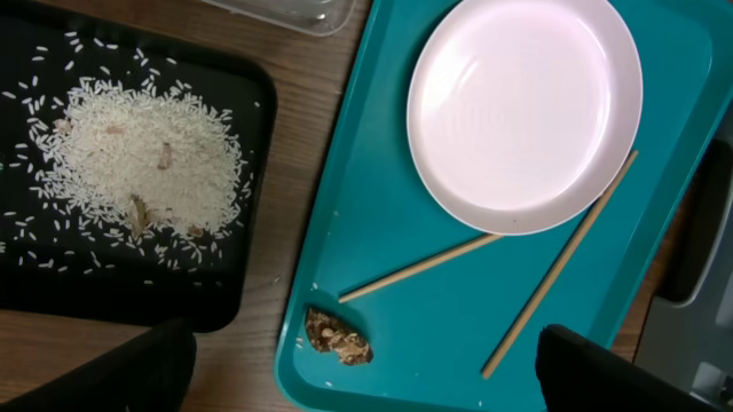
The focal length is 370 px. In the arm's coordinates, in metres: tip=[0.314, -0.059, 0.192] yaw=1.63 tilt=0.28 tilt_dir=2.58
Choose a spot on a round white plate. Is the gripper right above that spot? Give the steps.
Round white plate: pixel (525, 102)
Spot straight below the gripper: (324, 195)
Gap right in the image ≈ 0.157 m
Gap up in the image ≈ 0.070 m
Image right, in the arm's axes = (cos(yaw), sin(yaw)) = (cos(1.63), sin(1.63)) = (-0.059, 0.998)
Image up, in the arm's axes = (-sin(yaw), cos(yaw)) = (-0.998, -0.059)
Move = gap right × image right + gap up × image up = 0.157 × (-0.059, 0.998) + 0.070 × (-0.998, -0.059) = (-0.079, 0.153) m
Goal = tip + move = (0.314, -0.059) + (-0.079, 0.153) = (0.235, 0.094) m
Distance to move = √((-0.079)² + 0.153²) = 0.172 m
Lined up (within 0.02 m)? 0.172 ≥ 0.02, so no
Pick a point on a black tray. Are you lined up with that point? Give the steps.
Black tray: pixel (108, 295)
Spot straight below the gripper: (324, 195)
Gap right in the image ≈ -0.162 m
Gap up in the image ≈ -0.074 m
Image right, in the arm's axes = (cos(yaw), sin(yaw)) = (cos(1.63), sin(1.63)) = (-0.059, 0.998)
Image up, in the arm's axes = (-sin(yaw), cos(yaw)) = (-0.998, -0.059)
Move = gap right × image right + gap up × image up = -0.162 × (-0.059, 0.998) + (-0.074) × (-0.998, -0.059) = (0.083, -0.157) m
Goal = tip + move = (0.314, -0.059) + (0.083, -0.157) = (0.397, -0.216) m
Distance to move = √(0.083² + (-0.157)²) = 0.178 m
Lined up (within 0.02 m)? 0.178 ≥ 0.02, so no
